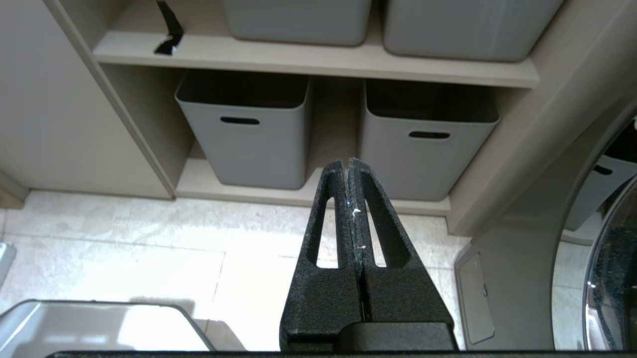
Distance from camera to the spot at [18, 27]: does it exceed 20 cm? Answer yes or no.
Yes.
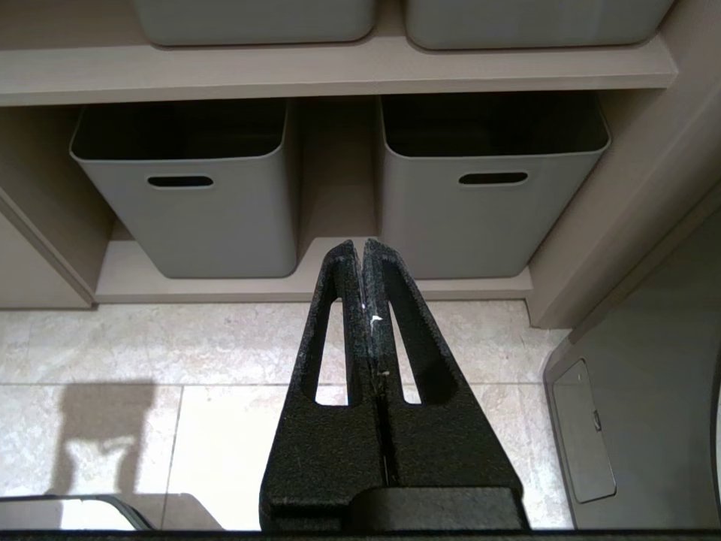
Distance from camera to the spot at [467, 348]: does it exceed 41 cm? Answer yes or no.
Yes.
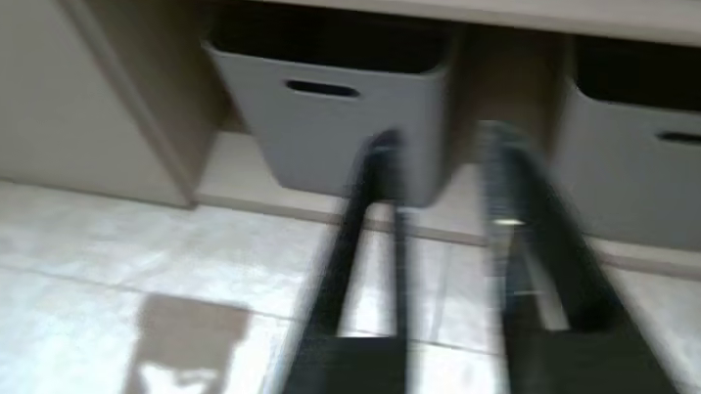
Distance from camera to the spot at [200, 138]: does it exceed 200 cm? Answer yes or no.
No.
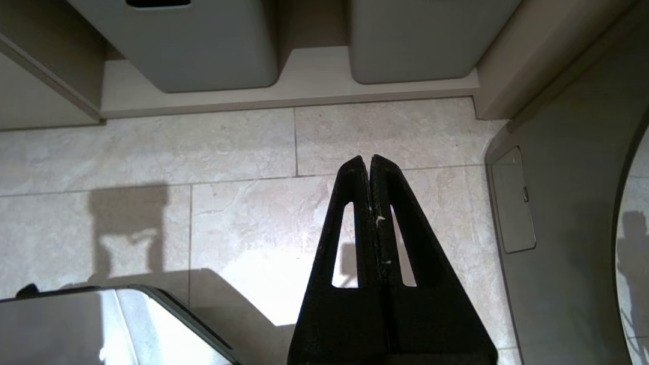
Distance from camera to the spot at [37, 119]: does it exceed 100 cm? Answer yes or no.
No.
